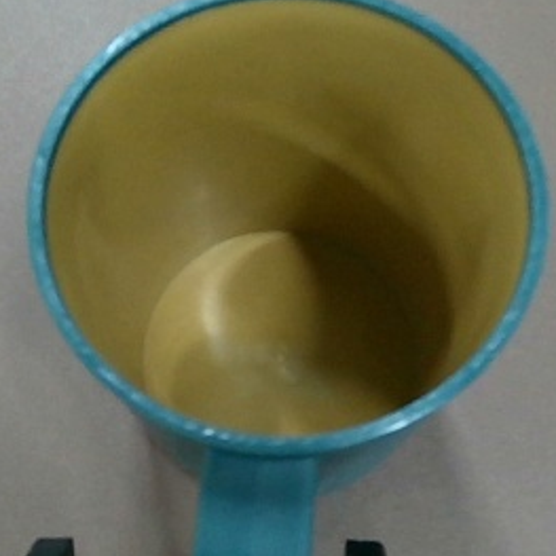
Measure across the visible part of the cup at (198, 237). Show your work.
Real size ~ 7.4 cm
Endpoints: (47, 129), (438, 409)
Apparent size = sqrt((438 - 47)**2 + (409 - 129)**2) = 481 px
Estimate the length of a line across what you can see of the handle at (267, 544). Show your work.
Real size ~ 1.8 cm
Endpoints: (196, 540), (312, 547)
Apparent size = sqrt((312 - 196)**2 + (547 - 540)**2) = 116 px
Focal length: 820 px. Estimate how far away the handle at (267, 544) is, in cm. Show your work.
Depth = focal length * real size / apparent size = 820 * 1.8 / 116 = 12.7 cm
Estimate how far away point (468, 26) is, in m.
0.26
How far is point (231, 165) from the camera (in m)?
0.19
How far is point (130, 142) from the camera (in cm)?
15.7
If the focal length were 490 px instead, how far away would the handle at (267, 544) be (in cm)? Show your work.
Depth = focal length * real size / apparent size = 490 * 1.8 / 116 = 7.6 cm
